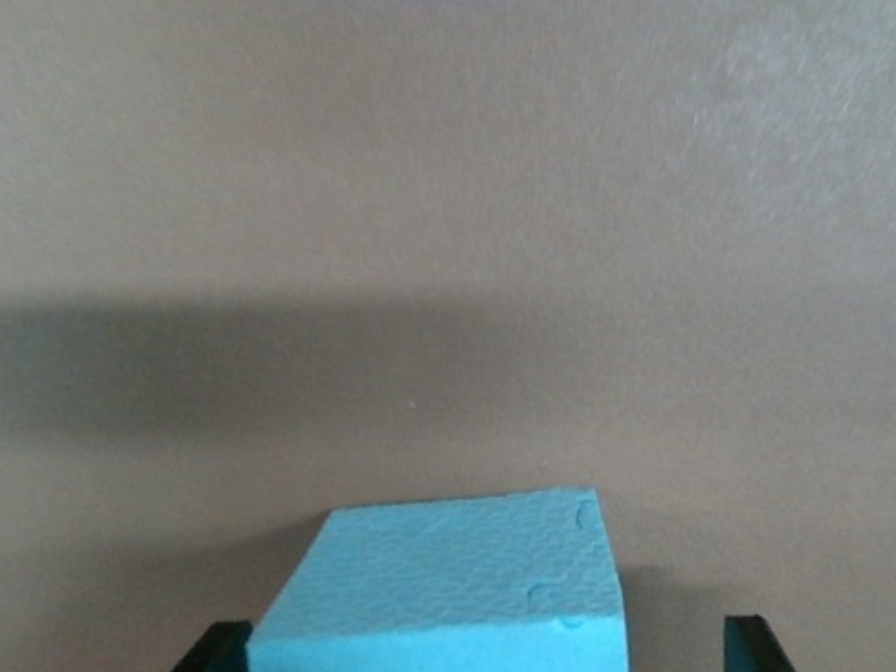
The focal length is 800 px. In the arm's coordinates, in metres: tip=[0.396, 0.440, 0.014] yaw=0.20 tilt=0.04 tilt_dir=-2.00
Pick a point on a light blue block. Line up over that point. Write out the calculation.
Light blue block: at (449, 664)
Going straight down, the gripper lands at: (492, 627)
Gap right in the image ~ -0.004 m
Gap up in the image ~ 0.016 m (measured in the arm's xy plane; from this camera angle, the point appears below the landing spot)
Image right, in the arm's axes = (cos(yaw), sin(yaw)) = (cos(0.20), sin(0.20)) = (0.980, 0.199)
Image up, in the arm's axes = (-sin(yaw), cos(yaw)) = (-0.199, 0.980)
Move = gap right * image right + gap up * image up = -0.004 * (0.980, 0.199) + 0.016 * (-0.199, 0.980) = (-0.007, 0.015) m
Goal = tip + move = (0.396, 0.440) + (-0.007, 0.015) = (0.389, 0.455) m
Length of the move = sqrt((-0.007)**2 + 0.015**2) = 0.017 m
Lined up already (within 0.02 m)? 0.017 < 0.02, so yes
